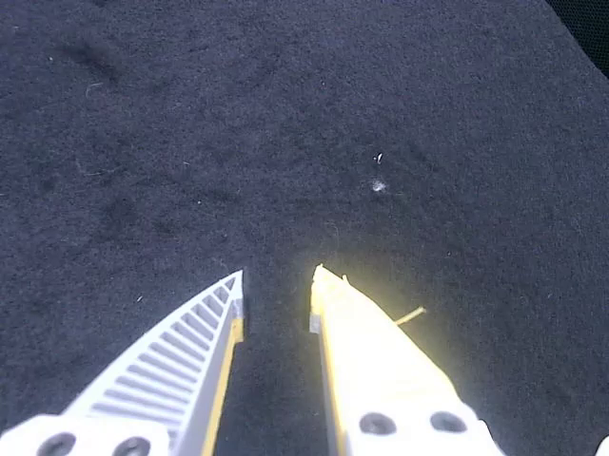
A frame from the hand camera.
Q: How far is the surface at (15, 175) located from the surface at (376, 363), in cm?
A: 15.8
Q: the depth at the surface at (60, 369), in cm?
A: 15.3
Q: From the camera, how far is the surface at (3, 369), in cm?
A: 14.6
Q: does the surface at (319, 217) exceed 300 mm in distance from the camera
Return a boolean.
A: false
